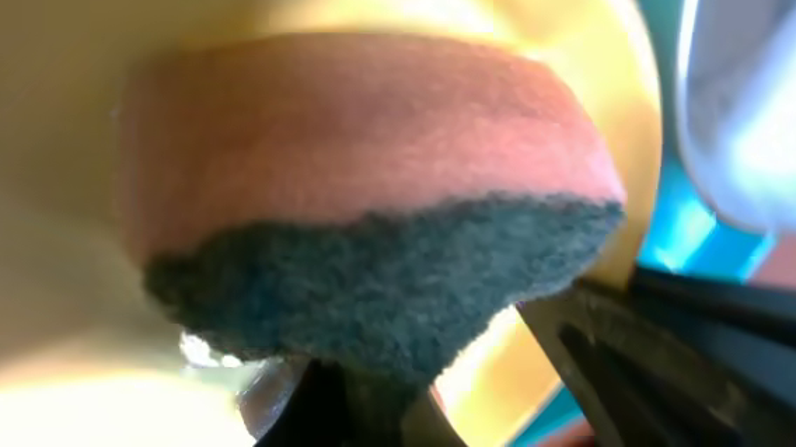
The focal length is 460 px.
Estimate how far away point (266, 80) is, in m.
0.056
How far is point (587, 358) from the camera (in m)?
0.100
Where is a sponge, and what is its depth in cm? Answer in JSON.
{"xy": [373, 189], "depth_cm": 5.5}
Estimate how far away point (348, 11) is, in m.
0.056
